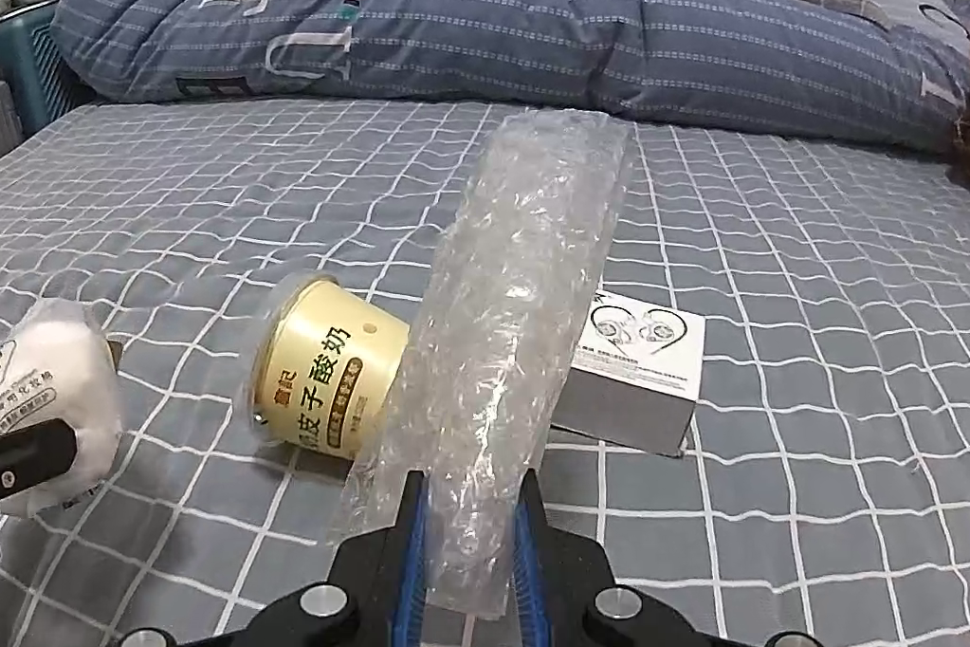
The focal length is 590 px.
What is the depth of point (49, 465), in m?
0.148
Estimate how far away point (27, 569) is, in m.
0.202
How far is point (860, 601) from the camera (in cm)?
19.7
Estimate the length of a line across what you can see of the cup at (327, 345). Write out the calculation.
True span ~ 7.1 cm
Edge pixels: (290, 442), (349, 292)
Span in the image = sqrt((349 - 290)**2 + (442 - 292)**2) = 161 px
